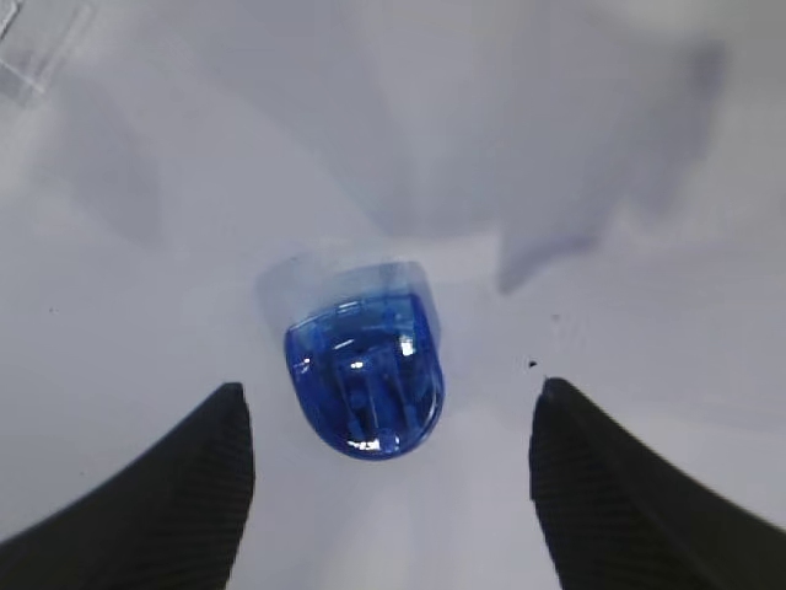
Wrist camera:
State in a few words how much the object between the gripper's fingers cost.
Can't tell from a photo.

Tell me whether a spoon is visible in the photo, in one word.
No

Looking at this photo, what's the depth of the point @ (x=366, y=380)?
Approx. 15.0 cm.

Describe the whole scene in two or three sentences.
A small, shiny, translucent blue object with one rounded end lies on a pale, greyish-white surface marked by soft shadows and a few dark specks. Two dark, blurry gripper fingers reach in from the bottom left and bottom right. Part of a clear, transparent object shows in the top left corner.

